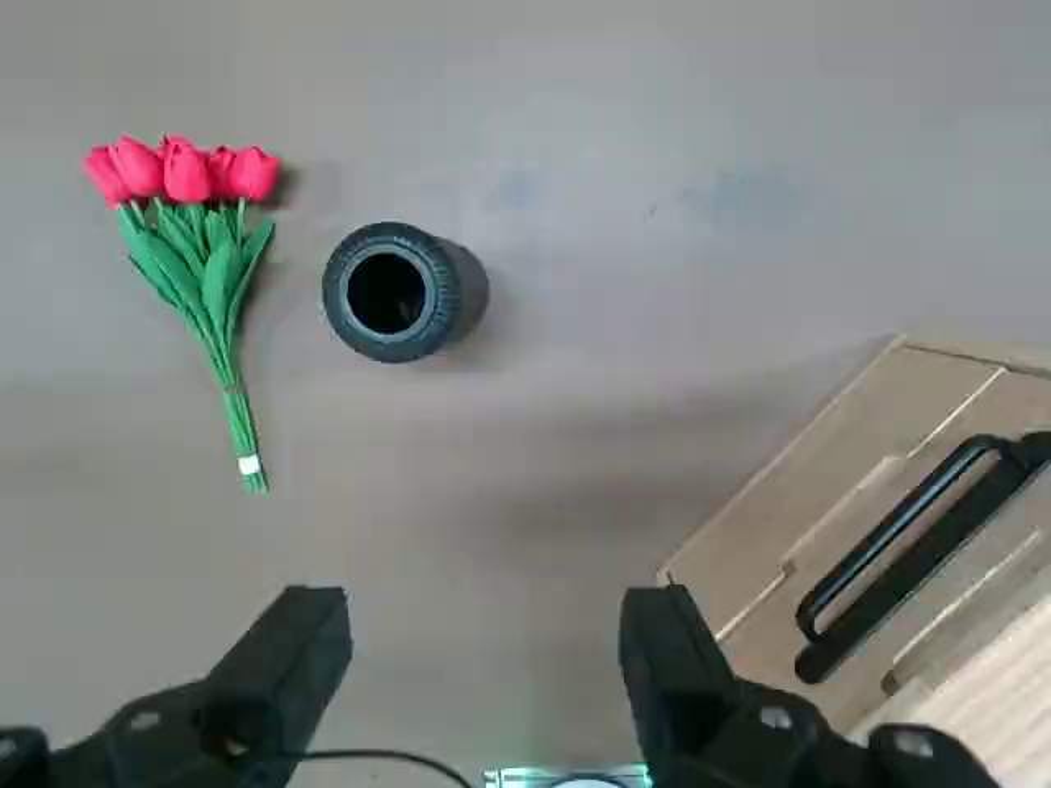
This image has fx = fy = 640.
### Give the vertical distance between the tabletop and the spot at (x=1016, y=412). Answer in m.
roughly 0.208 m

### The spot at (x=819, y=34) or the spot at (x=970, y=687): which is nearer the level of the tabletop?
the spot at (x=819, y=34)

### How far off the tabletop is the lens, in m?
roughly 0.615 m

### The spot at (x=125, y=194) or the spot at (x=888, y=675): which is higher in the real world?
the spot at (x=888, y=675)

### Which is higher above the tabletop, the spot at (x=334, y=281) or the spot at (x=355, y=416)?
the spot at (x=334, y=281)

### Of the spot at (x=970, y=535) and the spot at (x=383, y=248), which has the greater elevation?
the spot at (x=970, y=535)

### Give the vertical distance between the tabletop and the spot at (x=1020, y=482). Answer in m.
roughly 0.261 m

